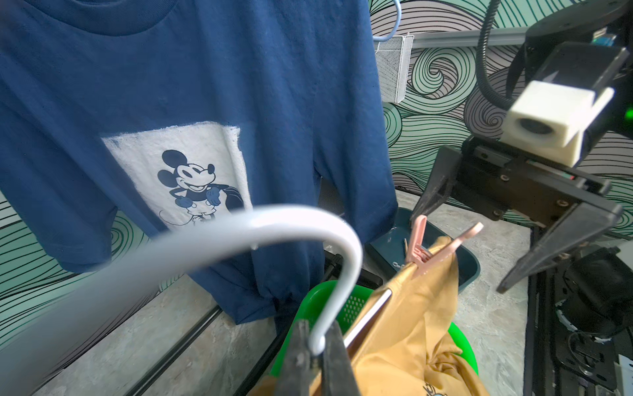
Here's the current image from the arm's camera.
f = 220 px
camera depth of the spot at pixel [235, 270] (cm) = 45
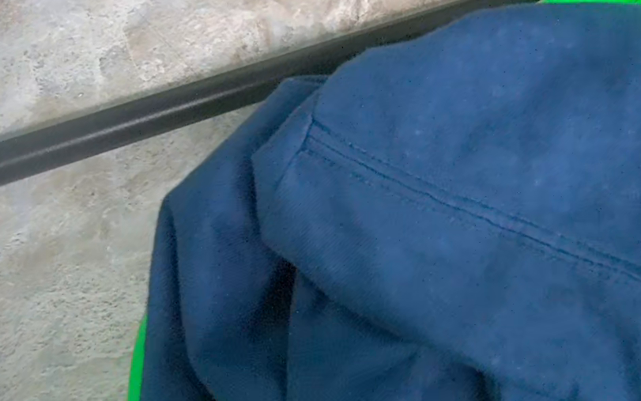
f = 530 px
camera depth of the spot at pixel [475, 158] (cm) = 15
